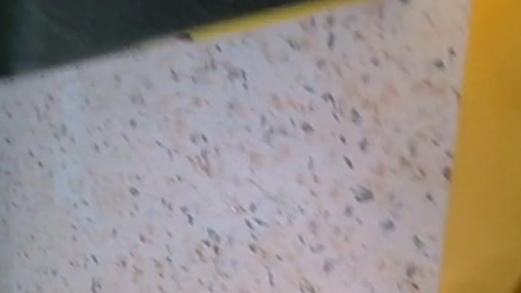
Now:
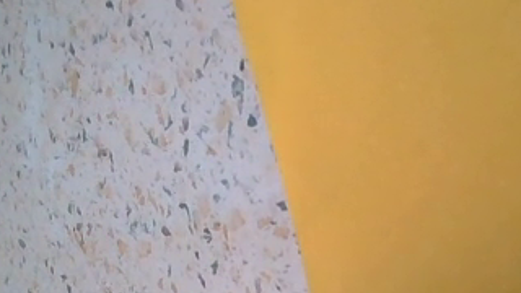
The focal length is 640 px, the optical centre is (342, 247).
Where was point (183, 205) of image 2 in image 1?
[327, 97]
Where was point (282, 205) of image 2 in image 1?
[439, 64]
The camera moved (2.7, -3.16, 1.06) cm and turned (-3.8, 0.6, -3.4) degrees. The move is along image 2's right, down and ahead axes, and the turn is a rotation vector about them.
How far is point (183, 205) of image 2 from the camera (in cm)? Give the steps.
Match in image 1: (327, 97)
Lens distortion: small
With the camera's turn undone = (327, 97) rotated by (3.8, -0.6, 3.4) degrees = (330, 51)
Shift in y = 51 - 205 = -154 px
Pixels from centre = 51 - 247 = -196 px
Depth = (focal length · move down - pixels from centre · move ahead) / shift = (640 · (-3.16) - (-196) · 1.06) / (-154) = (-2022.4 - (-207.76)) / (-154) = -1814.64 / (-154) = 11.8 cm
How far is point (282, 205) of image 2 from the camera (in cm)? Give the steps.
Match in image 1: (439, 64)
Lens distortion: small
With the camera's turn undone = (439, 64) rotated by (3.8, -0.6, 3.4) degrees = (446, 24)
Shift in y = 24 - 205 = -181 px
Pixels from centre = 24 - 247 = -223 px
Depth = (focal length · move down - pixels from centre · move ahead) / shift = (640 · (-3.16) - (-223) · 1.06) / (-181) = (-2022.4 - (-236.38)) / (-181) = -1786.02 / (-181) = 9.9 cm
